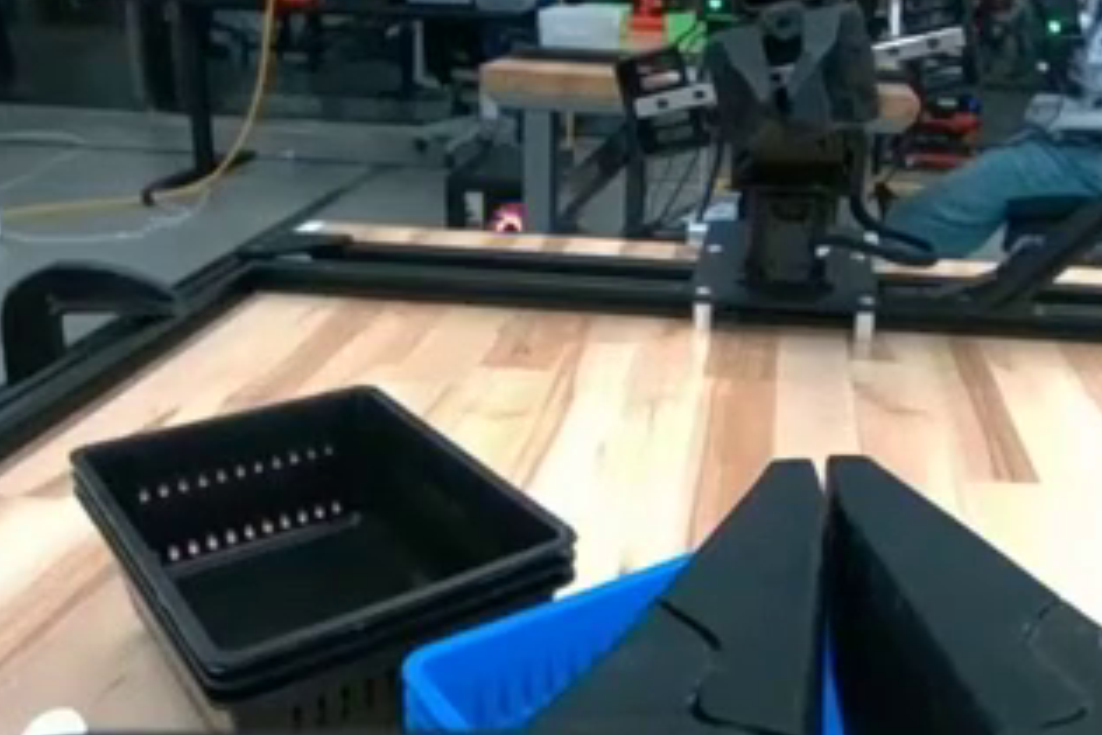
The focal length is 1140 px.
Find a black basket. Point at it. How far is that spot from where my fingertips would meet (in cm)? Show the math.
Where the fingertips would meet: at (819, 510), depth ≈ 11.0 cm
Black basket: at (320, 540), depth ≈ 46.0 cm
Ahead = object depth − fingertip depth = 46.0 − 11.0 = 35.0 cm
Right of the fingertips ≈ -17.0 cm
Down from the fingertips ≈ 7.4 cm
Total distance = √(ahead² + right² + down²) = √(35.0² + (-17.0)² + 7.4²) = 39.6 cm
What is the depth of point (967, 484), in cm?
54.2
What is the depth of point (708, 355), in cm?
69.6
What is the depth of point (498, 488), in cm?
38.6
